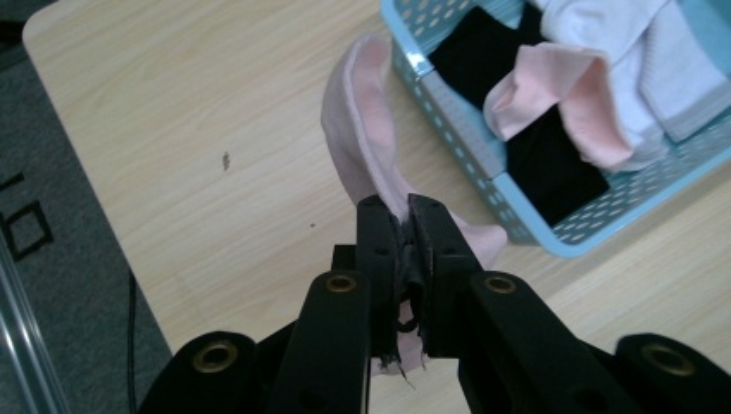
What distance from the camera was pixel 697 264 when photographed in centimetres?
30.2

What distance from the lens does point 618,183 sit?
301 millimetres

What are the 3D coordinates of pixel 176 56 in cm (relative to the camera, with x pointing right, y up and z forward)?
(-16.9, 13.6, 33.5)

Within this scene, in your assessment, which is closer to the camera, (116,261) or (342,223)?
(342,223)

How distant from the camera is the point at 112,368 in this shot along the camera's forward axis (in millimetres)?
913

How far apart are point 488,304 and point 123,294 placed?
1088 mm

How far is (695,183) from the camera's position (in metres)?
0.312

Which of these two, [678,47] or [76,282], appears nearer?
[678,47]

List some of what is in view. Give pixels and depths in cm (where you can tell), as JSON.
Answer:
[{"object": "basket wall", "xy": [483, 163], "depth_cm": 23.2}, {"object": "pink sock", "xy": [366, 137]}]

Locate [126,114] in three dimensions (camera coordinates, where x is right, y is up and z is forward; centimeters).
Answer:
(-21.0, 8.1, 32.8)

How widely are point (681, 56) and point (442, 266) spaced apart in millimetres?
364

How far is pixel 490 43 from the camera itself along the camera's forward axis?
0.318m

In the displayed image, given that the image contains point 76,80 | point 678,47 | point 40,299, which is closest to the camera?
point 678,47

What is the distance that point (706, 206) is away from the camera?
0.309 meters

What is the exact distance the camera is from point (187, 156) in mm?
322

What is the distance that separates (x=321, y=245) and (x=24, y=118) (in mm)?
1157

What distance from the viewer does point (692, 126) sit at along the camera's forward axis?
0.302 m

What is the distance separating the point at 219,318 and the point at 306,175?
0.136 metres
